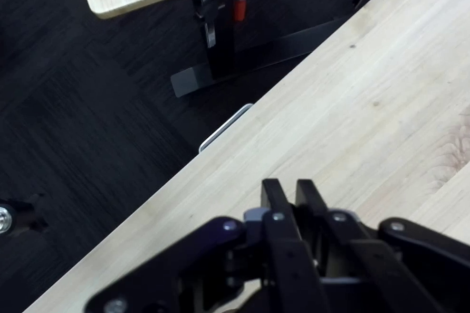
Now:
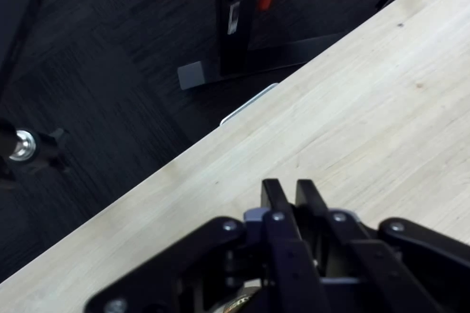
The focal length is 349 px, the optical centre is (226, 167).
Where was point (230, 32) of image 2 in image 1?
[210, 45]
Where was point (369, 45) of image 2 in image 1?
[324, 69]
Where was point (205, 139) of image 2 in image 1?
[176, 176]
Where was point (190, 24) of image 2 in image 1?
[179, 30]
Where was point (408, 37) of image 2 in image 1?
[361, 57]
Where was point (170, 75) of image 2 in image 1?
[165, 83]
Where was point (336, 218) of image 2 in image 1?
on the gripper
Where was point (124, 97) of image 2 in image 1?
[123, 110]
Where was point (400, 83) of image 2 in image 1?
[357, 104]
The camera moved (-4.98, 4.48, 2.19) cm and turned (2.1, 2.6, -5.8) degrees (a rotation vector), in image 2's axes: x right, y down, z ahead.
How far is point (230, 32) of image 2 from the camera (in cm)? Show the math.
Same point in image 1: (210, 45)
Lens distortion: small
With the camera's turn undone = (210, 45) rotated by (-2.1, -2.6, 5.8) degrees = (206, 57)
Disparity in y = 57 − 32 = 25 px
Pixels from centre = 57 − 167 = -110 px
Depth = (focal length × move down − pixels from centre × move ahead) ÷ disparity = (349 × 4.48 − (-110) × 2.19) ÷ 25 = (1563.52 − (-240.9)) ÷ 25 = 1804.42 ÷ 25 = 72.2 cm
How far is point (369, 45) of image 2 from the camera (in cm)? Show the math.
Same point in image 1: (324, 69)
Lens distortion: small
With the camera's turn undone = (324, 69) rotated by (-2.1, -2.6, 5.8) degrees = (315, 93)
Disparity in x = 315 − 369 = -54 px
Pixels from centre = 315 − 226 = 89 px
Depth = (focal length × move right − pixels from centre × move ahead) ÷ disparity = (349 × (-4.98) − 89 × 2.19) ÷ (-54) = (-1738.02 − 194.91) ÷ (-54) = -1932.93 ÷ (-54) = 35.8 cm
